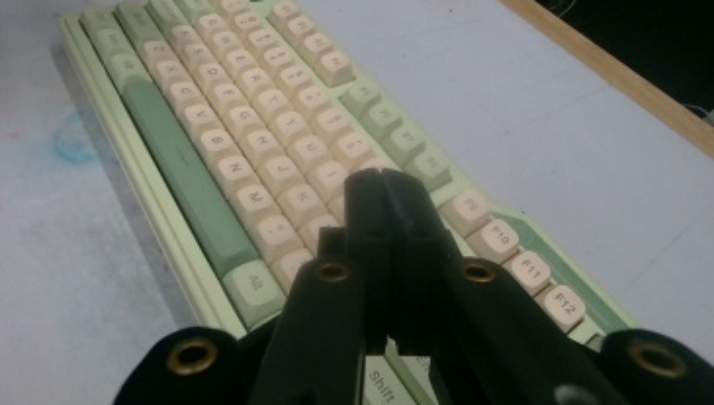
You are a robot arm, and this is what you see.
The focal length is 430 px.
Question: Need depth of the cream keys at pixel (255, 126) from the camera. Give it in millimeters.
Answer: Roughly 210 mm.

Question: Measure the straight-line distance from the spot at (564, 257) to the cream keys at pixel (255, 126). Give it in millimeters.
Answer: That's roughly 161 mm.

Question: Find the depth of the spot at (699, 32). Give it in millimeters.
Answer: About 1380 mm from the camera.

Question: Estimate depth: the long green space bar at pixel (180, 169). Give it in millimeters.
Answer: Estimated at 186 mm.

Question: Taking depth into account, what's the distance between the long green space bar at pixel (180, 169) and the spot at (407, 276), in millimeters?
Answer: Roughly 140 mm in a straight line.

